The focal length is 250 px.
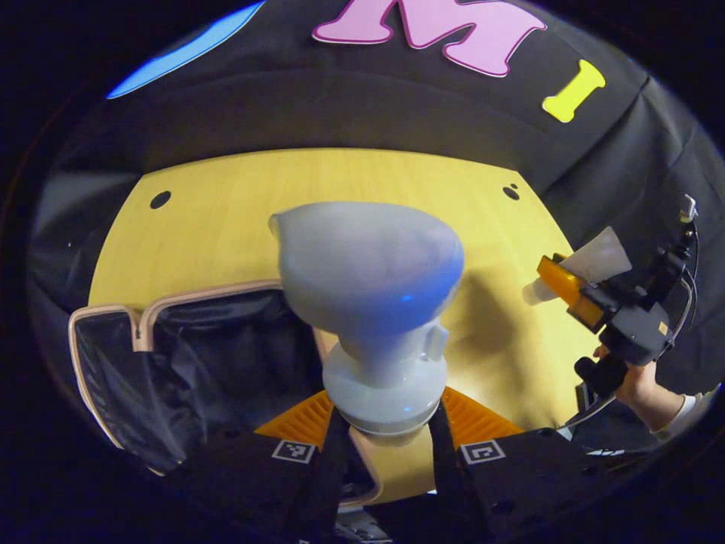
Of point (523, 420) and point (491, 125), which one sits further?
point (491, 125)

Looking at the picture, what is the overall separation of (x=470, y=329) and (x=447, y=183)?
36.9 cm

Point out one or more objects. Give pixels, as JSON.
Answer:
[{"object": "light wooden table", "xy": [225, 193]}, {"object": "white pump bottle", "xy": [370, 265]}, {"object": "tube", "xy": [590, 258]}, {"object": "open suitcase", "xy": [106, 341]}]

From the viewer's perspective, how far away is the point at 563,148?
1.481 ft

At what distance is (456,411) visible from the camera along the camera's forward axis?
0.303 ft

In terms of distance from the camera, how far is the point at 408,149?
49.7cm

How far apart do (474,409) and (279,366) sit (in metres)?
0.22

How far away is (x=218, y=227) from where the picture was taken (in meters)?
0.34

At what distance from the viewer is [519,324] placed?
336 mm

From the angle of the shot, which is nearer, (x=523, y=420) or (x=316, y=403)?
(x=316, y=403)

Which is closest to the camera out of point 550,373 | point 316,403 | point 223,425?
point 316,403

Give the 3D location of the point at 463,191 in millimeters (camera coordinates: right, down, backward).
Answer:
(223, -210, -486)

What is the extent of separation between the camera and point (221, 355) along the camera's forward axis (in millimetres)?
240

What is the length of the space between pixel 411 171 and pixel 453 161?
0.531ft

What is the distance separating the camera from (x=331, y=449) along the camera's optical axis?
6.8 cm

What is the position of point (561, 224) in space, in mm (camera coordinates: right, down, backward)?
(801, -235, -722)

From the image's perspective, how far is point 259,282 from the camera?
26.7cm

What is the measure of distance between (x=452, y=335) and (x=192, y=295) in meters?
0.35
